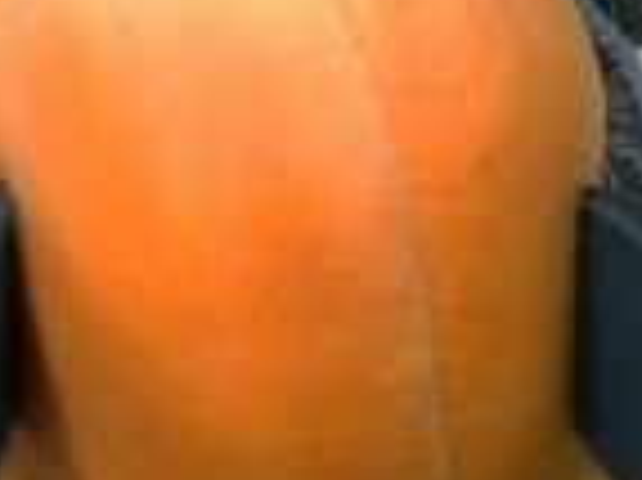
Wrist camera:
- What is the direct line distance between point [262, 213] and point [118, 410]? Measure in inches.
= 0.8
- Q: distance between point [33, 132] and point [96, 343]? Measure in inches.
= 0.8
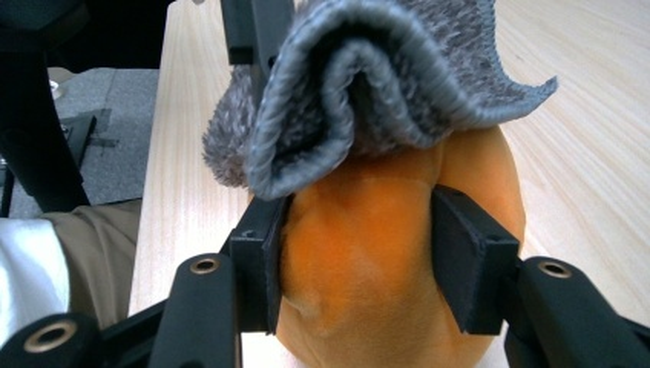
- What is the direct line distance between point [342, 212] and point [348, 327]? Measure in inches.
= 1.1
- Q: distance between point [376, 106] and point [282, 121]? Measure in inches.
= 0.8
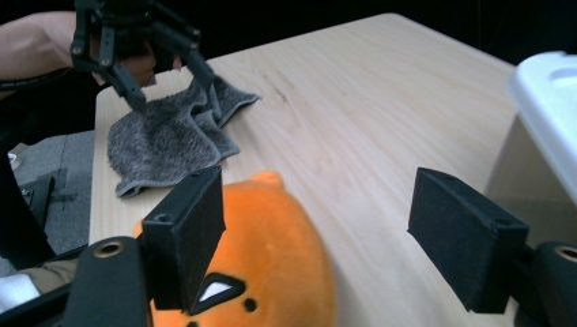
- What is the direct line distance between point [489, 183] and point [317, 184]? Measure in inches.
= 6.0
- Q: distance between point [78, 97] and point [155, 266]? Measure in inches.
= 56.0
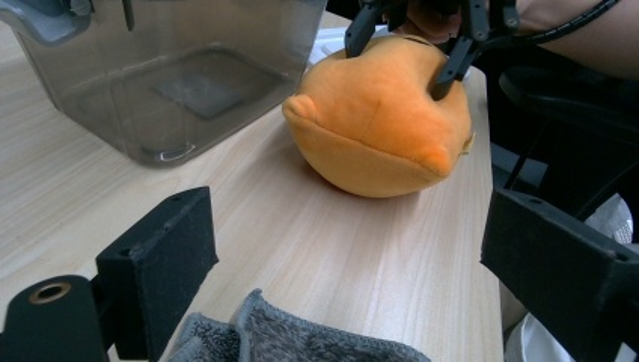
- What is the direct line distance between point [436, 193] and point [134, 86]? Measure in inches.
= 9.3
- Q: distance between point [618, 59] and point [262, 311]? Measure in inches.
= 16.2
